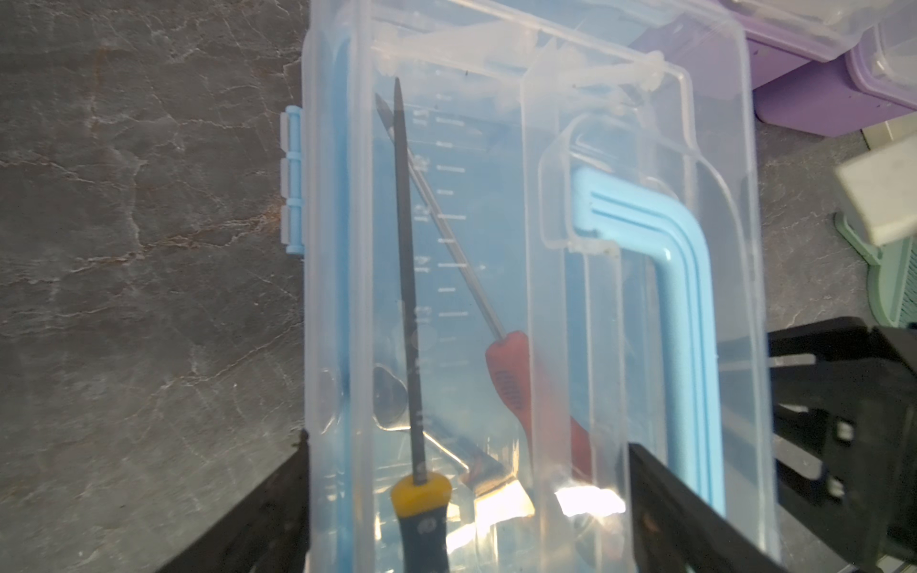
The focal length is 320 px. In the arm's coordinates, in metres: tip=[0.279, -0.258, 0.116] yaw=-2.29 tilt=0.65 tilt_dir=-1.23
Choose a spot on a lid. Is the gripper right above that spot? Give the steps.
Lid: at (816, 28)
Spot straight below the gripper: (400, 389)
Offset right in the image ≈ 0.254 m
Offset up in the image ≈ 0.216 m
Image right, in the arm's axes = (cos(yaw), sin(yaw)) = (cos(-2.29), sin(-2.29)) = (-0.659, -0.752)
Image up, in the arm's axes = (-sin(yaw), cos(yaw)) = (0.752, -0.659)
Move = offset right × image right + offset up × image up = 0.254 × (-0.659, -0.752) + 0.216 × (0.752, -0.659) = (-0.005, -0.333) m
New position = tip + move = (0.279, -0.258) + (-0.005, -0.333) = (0.274, -0.591) m
Distance to move = √((-0.005)² + (-0.333)²) = 0.333 m
Lined up (within 0.02 m)? 0.333 ≥ 0.02, so no
